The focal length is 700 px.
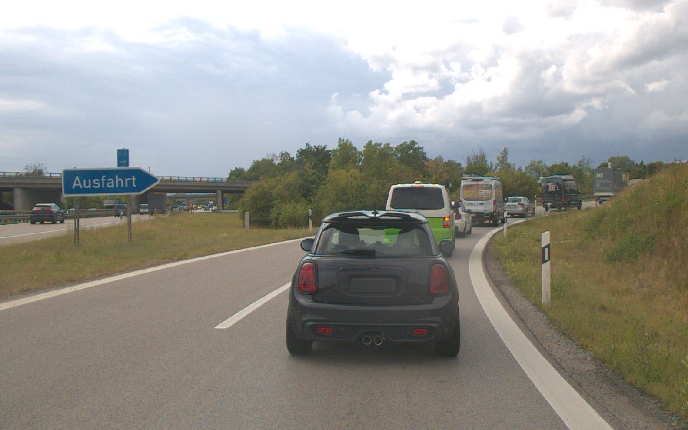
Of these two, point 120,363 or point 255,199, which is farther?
point 255,199

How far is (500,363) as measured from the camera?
6731 millimetres

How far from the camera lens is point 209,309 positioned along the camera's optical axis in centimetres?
1008

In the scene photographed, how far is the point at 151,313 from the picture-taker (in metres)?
9.84

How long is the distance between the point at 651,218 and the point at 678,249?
5.57 metres

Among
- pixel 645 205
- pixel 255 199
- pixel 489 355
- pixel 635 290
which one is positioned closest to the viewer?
pixel 489 355

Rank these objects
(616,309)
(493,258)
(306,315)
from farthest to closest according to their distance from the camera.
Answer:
(493,258) > (616,309) > (306,315)

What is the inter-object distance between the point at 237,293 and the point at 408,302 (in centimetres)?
570

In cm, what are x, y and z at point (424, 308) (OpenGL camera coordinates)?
(75, -83, -653)

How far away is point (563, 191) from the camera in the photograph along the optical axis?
5824 cm

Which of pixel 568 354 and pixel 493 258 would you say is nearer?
pixel 568 354

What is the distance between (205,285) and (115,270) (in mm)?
3136

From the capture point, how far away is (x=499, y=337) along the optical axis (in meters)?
7.97

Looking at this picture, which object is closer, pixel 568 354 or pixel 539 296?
pixel 568 354

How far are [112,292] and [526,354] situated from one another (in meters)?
7.44

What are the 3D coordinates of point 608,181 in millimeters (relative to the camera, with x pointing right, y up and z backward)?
(27662, 3292, -72240)

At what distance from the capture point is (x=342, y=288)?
21.8 feet

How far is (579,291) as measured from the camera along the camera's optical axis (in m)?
11.8

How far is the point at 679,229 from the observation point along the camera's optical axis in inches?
657

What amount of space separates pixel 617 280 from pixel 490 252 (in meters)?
5.92

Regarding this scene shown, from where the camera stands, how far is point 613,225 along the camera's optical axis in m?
23.1

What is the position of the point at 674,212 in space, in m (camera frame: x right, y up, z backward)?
(9.31, 0.05, -19.40)

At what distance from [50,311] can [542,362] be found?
666cm
